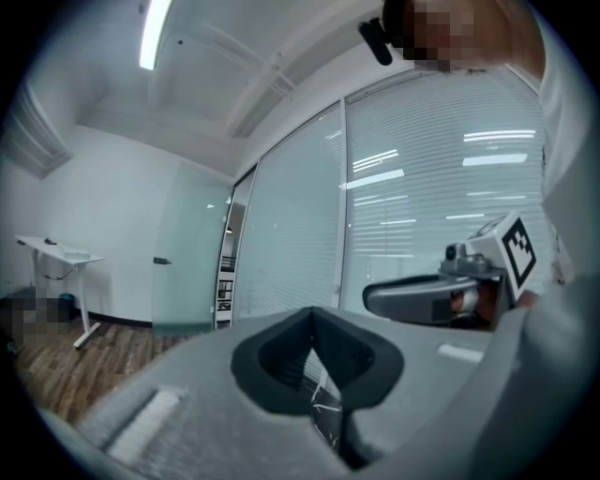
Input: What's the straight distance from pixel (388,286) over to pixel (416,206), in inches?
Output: Approximately 18.2 in
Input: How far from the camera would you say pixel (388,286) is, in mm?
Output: Approximately 108 mm
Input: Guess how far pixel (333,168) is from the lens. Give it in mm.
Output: Approximately 684 mm
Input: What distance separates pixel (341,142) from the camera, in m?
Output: Approximately 0.668 m
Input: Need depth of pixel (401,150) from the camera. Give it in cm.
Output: Approximately 46.0 cm
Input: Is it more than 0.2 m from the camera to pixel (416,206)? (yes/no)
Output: Yes
